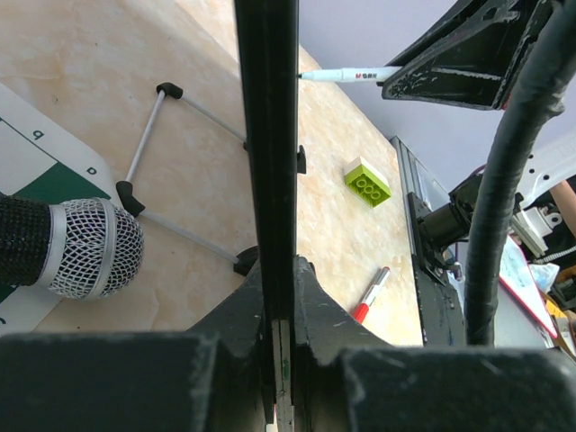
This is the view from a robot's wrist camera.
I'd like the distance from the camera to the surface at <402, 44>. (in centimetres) about 77.3 cm
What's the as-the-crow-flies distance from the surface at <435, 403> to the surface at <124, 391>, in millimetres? about 25 mm
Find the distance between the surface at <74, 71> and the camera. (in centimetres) about 28.7 cm
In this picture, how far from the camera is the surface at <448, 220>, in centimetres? about 62.3 cm
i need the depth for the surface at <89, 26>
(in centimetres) about 32.4 cm
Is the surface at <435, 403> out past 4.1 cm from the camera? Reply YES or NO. NO
